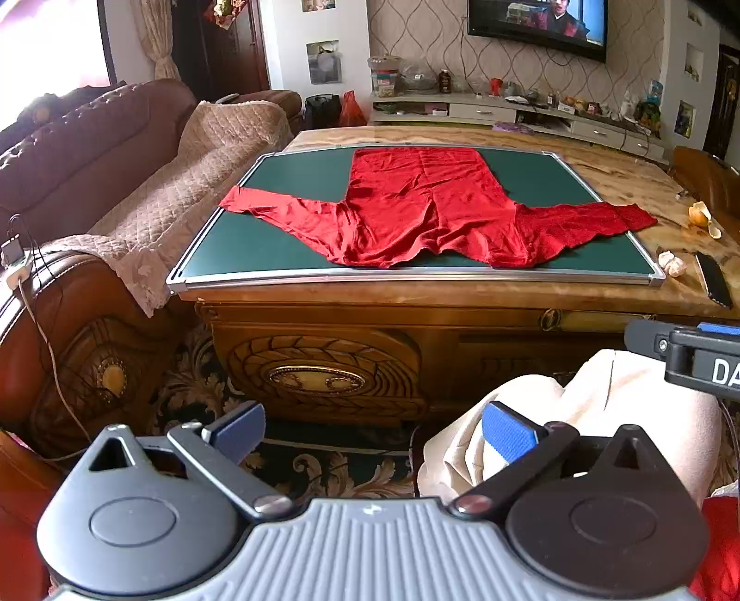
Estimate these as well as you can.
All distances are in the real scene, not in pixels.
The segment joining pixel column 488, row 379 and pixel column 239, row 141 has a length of 59.8 inches.
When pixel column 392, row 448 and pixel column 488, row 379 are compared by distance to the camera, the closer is pixel column 488, row 379.
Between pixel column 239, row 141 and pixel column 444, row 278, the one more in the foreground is pixel column 444, row 278.
